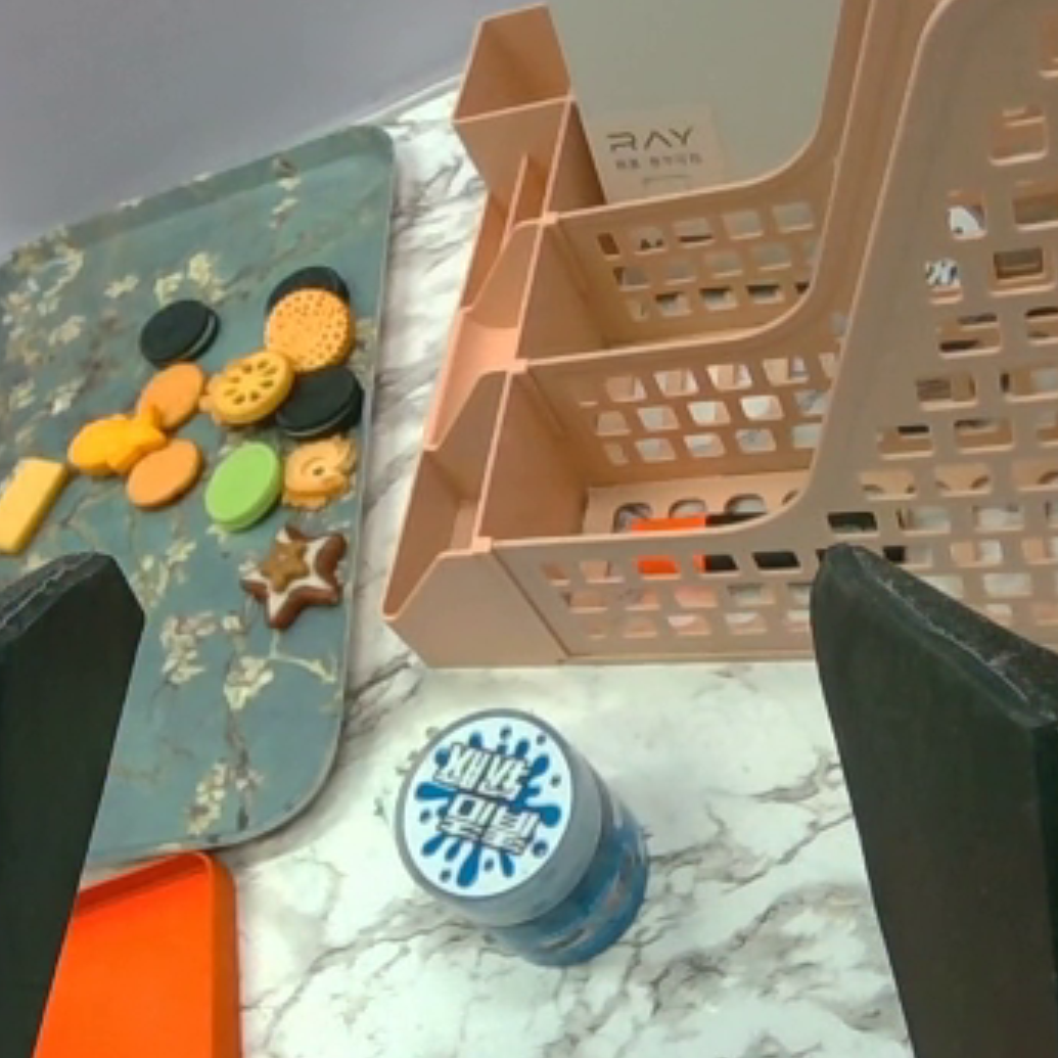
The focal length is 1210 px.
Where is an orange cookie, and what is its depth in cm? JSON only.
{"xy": [167, 473], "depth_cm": 61.7}
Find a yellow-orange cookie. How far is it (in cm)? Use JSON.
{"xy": [308, 323], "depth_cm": 63.1}
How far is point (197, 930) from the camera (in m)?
0.467
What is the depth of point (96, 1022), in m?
0.460
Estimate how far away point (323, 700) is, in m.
0.507
